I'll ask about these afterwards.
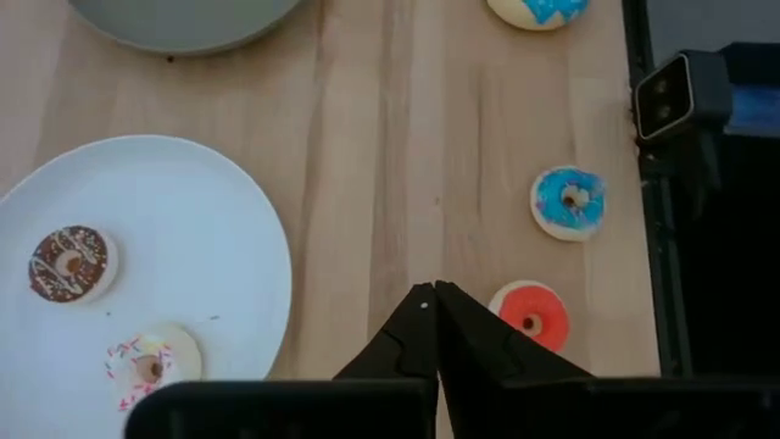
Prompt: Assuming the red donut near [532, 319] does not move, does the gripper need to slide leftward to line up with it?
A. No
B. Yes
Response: A

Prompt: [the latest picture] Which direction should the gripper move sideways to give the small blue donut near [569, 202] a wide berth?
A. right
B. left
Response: B

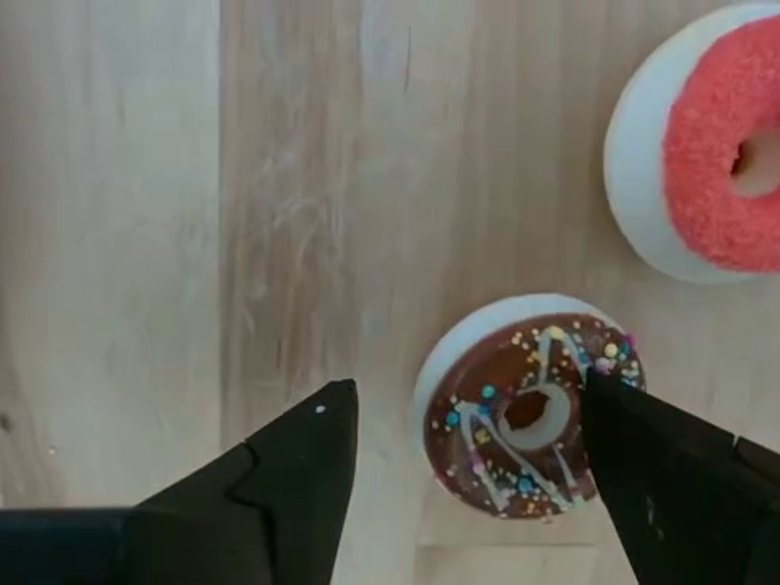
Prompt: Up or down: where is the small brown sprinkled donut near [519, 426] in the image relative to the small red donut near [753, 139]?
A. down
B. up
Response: A

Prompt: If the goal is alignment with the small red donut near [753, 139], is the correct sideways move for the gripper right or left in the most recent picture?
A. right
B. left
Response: A

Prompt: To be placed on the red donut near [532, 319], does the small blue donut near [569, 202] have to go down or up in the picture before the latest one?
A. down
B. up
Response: A

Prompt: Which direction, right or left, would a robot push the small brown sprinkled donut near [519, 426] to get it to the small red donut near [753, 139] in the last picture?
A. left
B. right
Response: B

